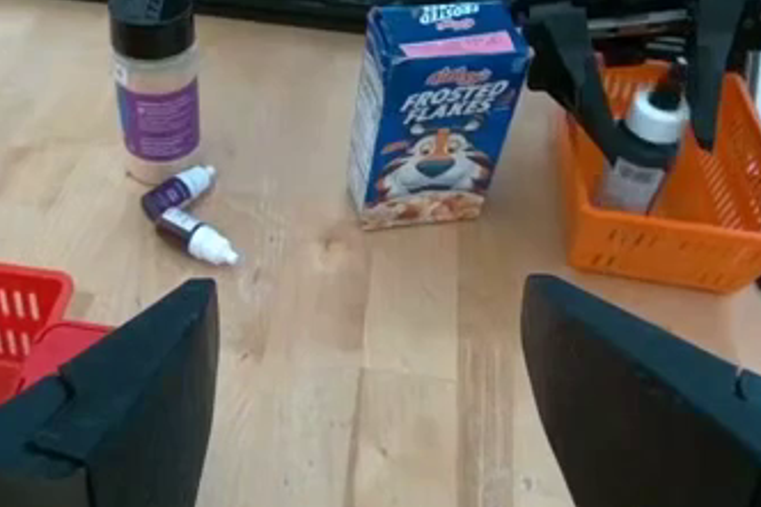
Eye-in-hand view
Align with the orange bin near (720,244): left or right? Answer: Right
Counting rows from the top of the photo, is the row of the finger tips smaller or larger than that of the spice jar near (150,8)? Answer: Larger
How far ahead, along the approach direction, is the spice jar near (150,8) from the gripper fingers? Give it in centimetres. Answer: 29.5 centimetres
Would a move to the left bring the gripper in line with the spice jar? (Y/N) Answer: Y
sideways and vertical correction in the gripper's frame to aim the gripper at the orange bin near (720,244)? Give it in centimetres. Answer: 20.2 centimetres to the right and 10.5 centimetres down
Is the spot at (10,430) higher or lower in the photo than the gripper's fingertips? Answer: Lower
